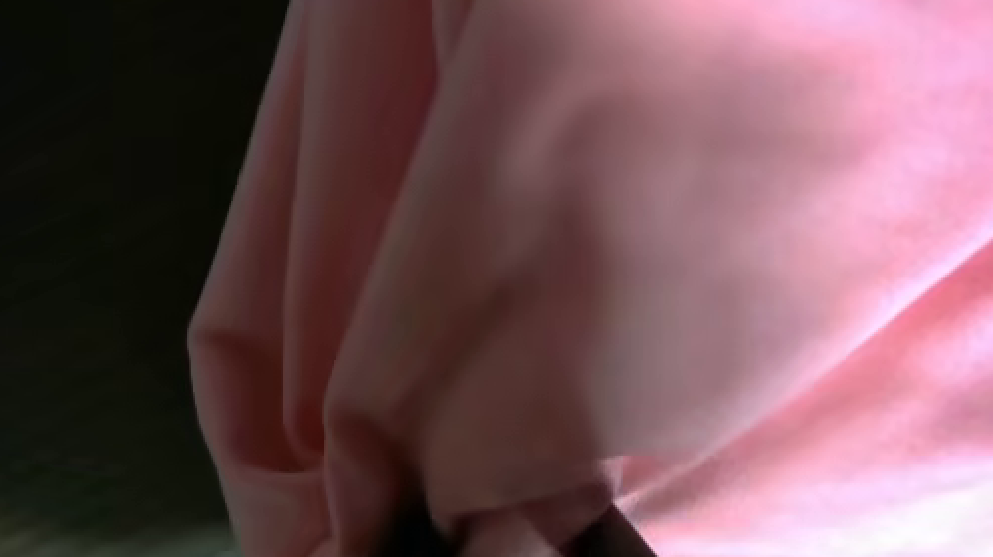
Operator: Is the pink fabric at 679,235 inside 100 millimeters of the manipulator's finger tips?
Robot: Yes
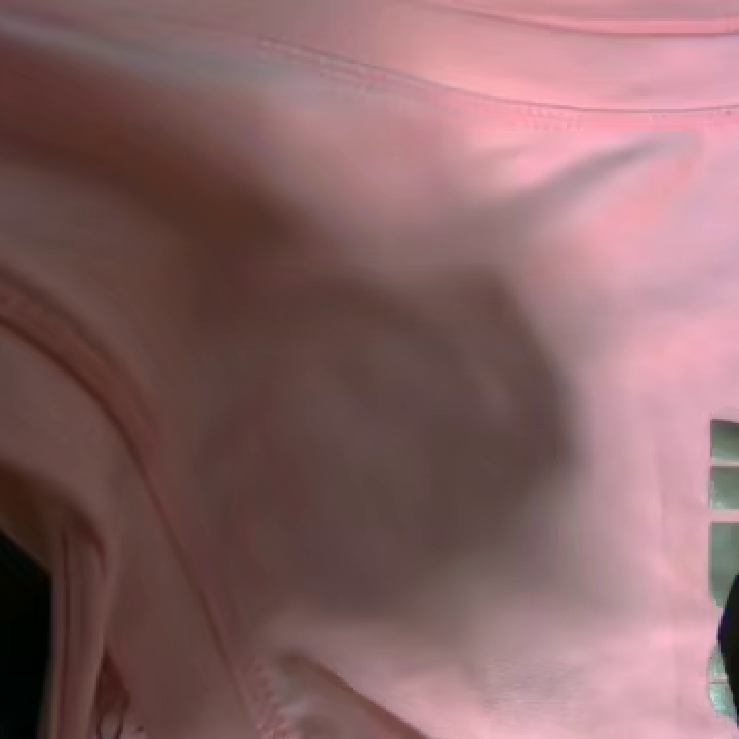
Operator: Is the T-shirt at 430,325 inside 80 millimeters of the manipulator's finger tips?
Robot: Yes
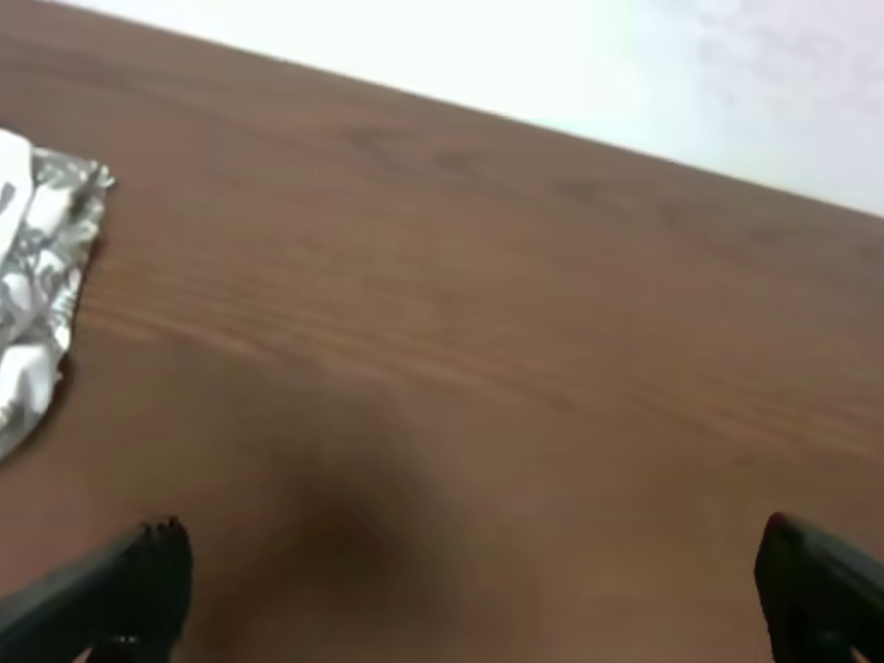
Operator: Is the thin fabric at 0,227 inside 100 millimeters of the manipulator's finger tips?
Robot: No
